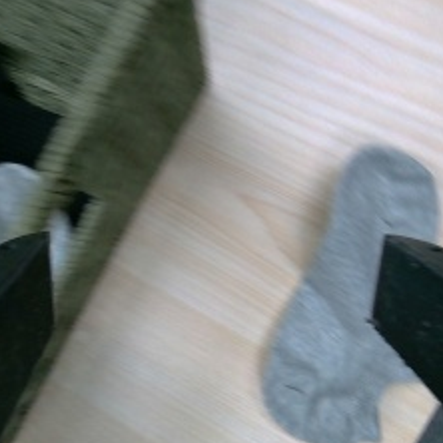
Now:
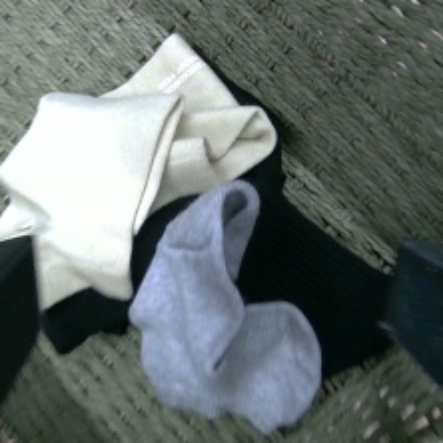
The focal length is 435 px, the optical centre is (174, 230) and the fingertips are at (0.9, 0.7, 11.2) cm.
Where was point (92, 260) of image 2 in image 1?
out of view
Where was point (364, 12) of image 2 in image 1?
out of view
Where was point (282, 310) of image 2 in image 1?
[8, 169]
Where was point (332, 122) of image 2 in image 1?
[49, 37]
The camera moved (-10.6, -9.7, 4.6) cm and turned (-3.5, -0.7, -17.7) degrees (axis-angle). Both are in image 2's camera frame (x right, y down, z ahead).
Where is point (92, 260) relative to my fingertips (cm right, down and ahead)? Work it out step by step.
In image 1: out of view, so can't triangulate
Depth by eye ~ 18.8 cm
Right of the camera = (x - centre x) * depth / focal length = (92 - 174) * 18.8 / 435 = -3.5 cm
Down from the camera = (y - centre y) * depth / focal length = (260 - 230) * 18.8 / 435 = 1.3 cm
From the fingertips = (right, down, depth) - fingertips = (-3.5, 1.3, 18.8) - (0.9, 0.7, 11.2) = (-4.4, 0.6, 7.6) cm
Between the fingers? no
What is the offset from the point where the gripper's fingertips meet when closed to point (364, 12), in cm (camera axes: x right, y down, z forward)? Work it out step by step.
In image 1: out of view, so can't triangulate
Depth by eye ~ 15.8 cm
Right of the camera = (x - centre x) * depth / focal length = (364 - 174) * 15.8 / 435 = 6.9 cm
Down from the camera = (y - centre y) * depth / focal length = (12 - 230) * 15.8 / 435 = -7.9 cm
From the fingertips = (right, down, depth) - fingertips = (6.9, -7.9, 15.8) - (0.9, 0.7, 11.2) = (6.0, -8.6, 4.6) cm
Between the fingers? no
